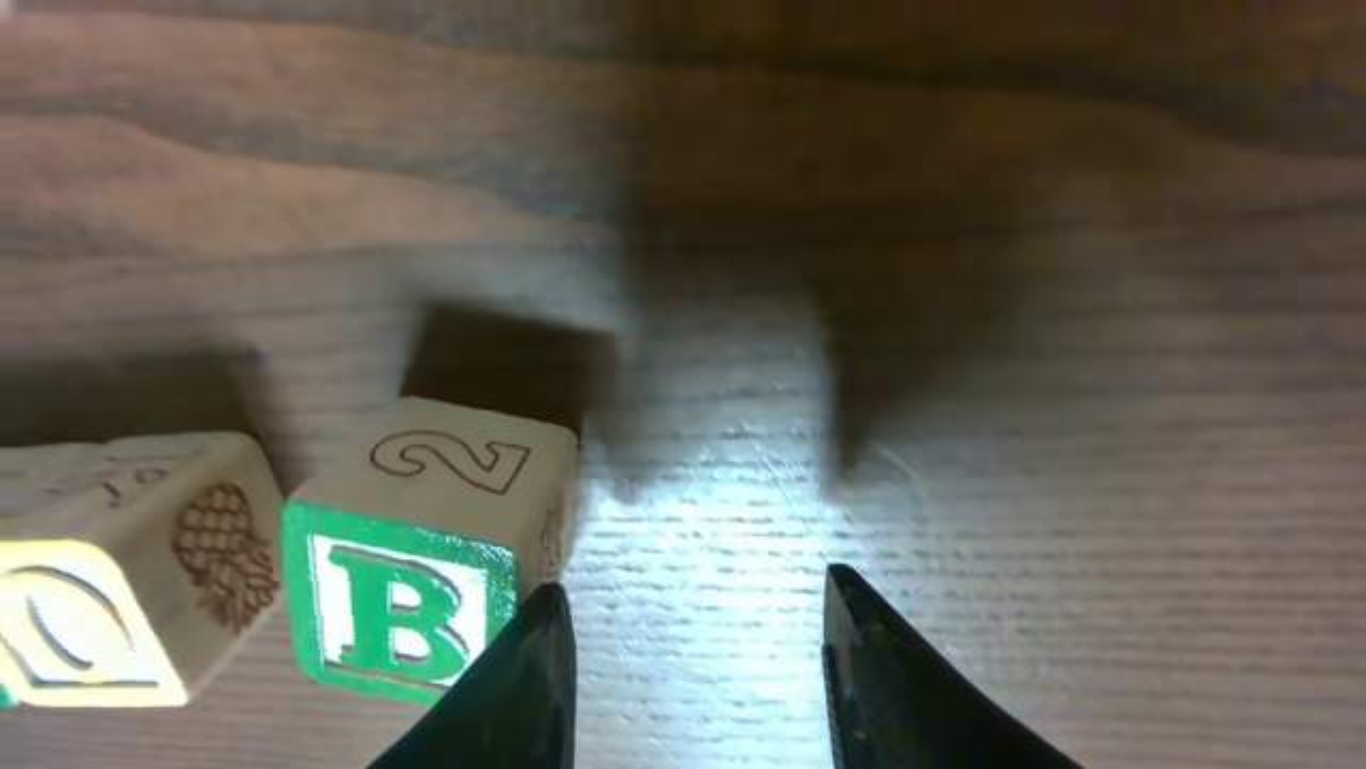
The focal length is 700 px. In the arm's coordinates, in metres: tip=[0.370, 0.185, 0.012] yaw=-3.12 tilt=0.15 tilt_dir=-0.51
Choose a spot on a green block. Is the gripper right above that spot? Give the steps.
Green block: pixel (400, 588)
Spot straight below the gripper: (691, 549)
Gap right in the picture ≈ -0.034 m
Gap up in the picture ≈ 0.011 m (measured in the arm's xy plane; from this camera angle, the point appears below the landing spot)
Picture right, in the arm's axes = (cos(yaw), sin(yaw)) = (cos(-3.12), sin(-3.12)) = (-1.000, -0.022)
Picture up, in the arm's axes = (-sin(yaw), cos(yaw)) = (0.022, -1.000)
Move = gap right × picture right + gap up × picture up = -0.034 × (-1.000, -0.022) + 0.011 × (0.022, -1.000) = (0.034, -0.010) m
New position = tip + move = (0.370, 0.185) + (0.034, -0.010) = (0.404, 0.175) m
Length of the move = √(0.034² + (-0.010)²) = 0.035 m
Lined up (within 0.02 m)? 0.035 ≥ 0.02, so no
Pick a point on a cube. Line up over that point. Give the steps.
Cube: pixel (423, 524)
Spot straight below the gripper: (691, 549)
Gap right in the picture ≈ -0.031 m
Gap up in the picture ≈ 0.020 m
Picture right, in the arm's axes = (cos(yaw), sin(yaw)) = (cos(-3.12), sin(-3.12)) = (-1.000, -0.022)
Picture up, in the arm's axes = (-sin(yaw), cos(yaw)) = (0.022, -1.000)
Move = gap right × picture right + gap up × picture up = -0.031 × (-1.000, -0.022) + 0.020 × (0.022, -1.000) = (0.031, -0.019) m
New position = tip + move = (0.370, 0.185) + (0.031, -0.019) = (0.401, 0.166) m
Length of the move = √(0.031² + (-0.019)²) = 0.036 m
Lined up to begin with (within 0.02 m)? 0.036 ≥ 0.02, so no
